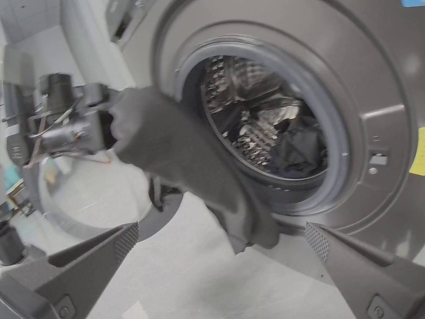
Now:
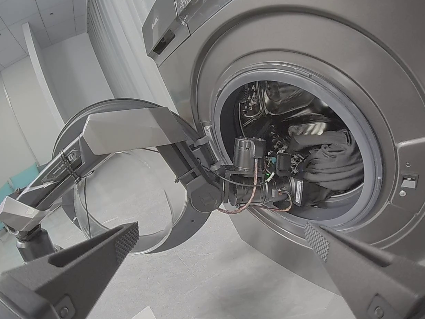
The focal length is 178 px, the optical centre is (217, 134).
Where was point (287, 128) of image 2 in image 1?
[258, 114]
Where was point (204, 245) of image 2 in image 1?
[181, 236]
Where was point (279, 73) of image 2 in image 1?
[233, 46]
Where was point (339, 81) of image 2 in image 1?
[294, 49]
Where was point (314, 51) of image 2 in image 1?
[265, 19]
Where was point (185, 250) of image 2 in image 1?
[163, 241]
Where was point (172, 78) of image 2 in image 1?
[134, 63]
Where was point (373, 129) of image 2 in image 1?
[335, 100]
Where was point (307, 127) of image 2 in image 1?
[279, 112]
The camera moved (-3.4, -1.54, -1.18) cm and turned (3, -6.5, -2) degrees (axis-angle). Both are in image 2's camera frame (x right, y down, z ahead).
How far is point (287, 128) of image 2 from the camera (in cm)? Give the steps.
Same point in image 1: (258, 114)
Lens distortion: small
Without the rotation = (258, 114) rotated by (-3, 6.5, 2) degrees = (280, 125)
Parallax in x = 280 - 287 = -7 px, too small to triangulate
Depth ~ 61.9 cm
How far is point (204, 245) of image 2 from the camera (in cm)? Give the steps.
Same point in image 1: (181, 236)
Lens distortion: too large to triangulate
Depth ~ 72.7 cm
